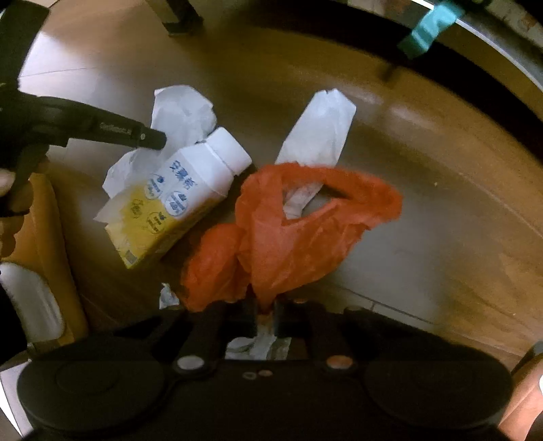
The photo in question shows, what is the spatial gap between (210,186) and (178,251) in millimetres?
84

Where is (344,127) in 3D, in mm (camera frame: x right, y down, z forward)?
(66, -91, 199)

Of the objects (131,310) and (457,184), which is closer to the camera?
(457,184)

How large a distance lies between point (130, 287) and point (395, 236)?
26.3 centimetres

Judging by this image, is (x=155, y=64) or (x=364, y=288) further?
(x=155, y=64)

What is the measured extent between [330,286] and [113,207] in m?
0.19

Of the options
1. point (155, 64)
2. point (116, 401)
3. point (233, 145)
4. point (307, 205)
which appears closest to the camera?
point (116, 401)

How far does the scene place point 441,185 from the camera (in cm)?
18.8

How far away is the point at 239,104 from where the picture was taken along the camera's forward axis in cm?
21.6

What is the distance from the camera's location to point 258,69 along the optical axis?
0.21m

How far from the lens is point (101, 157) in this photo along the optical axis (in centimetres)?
24.2

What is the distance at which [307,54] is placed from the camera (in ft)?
0.67

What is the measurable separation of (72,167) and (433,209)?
41.8 cm

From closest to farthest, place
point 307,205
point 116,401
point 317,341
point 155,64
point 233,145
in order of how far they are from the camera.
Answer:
point 116,401 < point 317,341 < point 233,145 < point 307,205 < point 155,64

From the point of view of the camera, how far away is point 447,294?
0.19m

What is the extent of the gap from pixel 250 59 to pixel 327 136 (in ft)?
0.39

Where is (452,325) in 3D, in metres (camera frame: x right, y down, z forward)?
(0.179, 0.091, 0.185)

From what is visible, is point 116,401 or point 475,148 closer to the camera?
point 116,401

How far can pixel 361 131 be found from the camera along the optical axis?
19.9 centimetres

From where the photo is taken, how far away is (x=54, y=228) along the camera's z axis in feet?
0.74

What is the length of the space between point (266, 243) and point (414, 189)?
0.15 metres

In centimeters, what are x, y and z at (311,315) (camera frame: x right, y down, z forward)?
(1.5, 3.0, 8.7)

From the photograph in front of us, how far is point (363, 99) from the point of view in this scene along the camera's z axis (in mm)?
198
